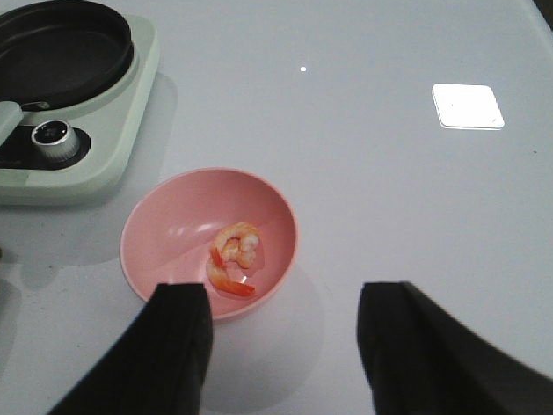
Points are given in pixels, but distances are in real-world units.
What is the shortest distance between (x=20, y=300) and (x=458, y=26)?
0.62m

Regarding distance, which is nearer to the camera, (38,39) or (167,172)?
(167,172)

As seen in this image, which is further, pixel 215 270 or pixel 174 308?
pixel 215 270

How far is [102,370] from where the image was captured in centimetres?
8.4

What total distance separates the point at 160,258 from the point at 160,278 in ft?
0.05

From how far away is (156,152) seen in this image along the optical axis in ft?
1.50

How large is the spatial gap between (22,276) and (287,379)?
0.24 meters

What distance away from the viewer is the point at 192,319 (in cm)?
10.0

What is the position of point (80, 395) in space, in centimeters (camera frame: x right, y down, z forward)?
(-3.4, 3.3, 7.7)

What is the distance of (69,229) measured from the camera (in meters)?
0.40

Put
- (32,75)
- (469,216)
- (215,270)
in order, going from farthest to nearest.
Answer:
1. (32,75)
2. (469,216)
3. (215,270)

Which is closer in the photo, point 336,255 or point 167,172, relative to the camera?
point 336,255

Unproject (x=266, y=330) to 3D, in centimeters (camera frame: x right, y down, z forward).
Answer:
(-0.8, 9.8, 35.0)

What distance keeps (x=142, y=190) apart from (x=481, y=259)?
323 millimetres

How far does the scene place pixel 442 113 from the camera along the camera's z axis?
49.9 cm

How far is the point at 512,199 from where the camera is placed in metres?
0.43

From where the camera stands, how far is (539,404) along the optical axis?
2.68 inches

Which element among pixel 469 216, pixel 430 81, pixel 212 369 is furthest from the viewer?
pixel 430 81

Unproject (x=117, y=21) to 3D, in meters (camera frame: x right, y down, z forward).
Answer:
(-0.171, -0.200, 0.464)

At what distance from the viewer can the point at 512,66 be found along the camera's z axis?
0.55 meters

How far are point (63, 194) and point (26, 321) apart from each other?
10.5cm

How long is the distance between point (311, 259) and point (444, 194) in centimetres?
15.3

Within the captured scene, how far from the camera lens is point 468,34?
0.59m
